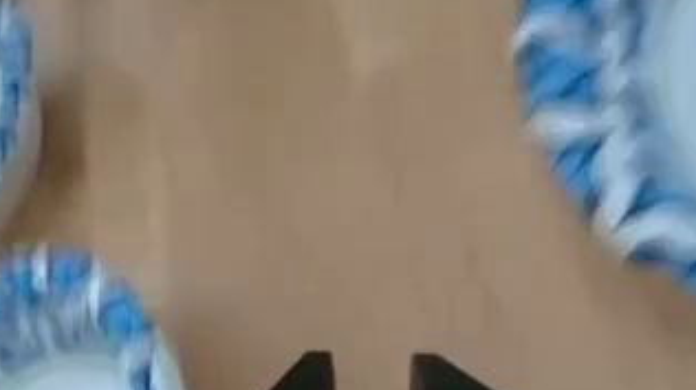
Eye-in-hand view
**Question:** Depth to the surface at (126, 223), please. [centimetres] Spell it out.
**Answer:** thirty-one centimetres

**Question:** Camera distance of the surface at (547, 285), in centimetres? Spell it out.
**Answer:** twenty centimetres

**Question:** What's the as-the-crow-flies distance from the surface at (690, 175) to the surface at (126, 223), in centimetres? Spell it out.
**Answer:** twenty-two centimetres

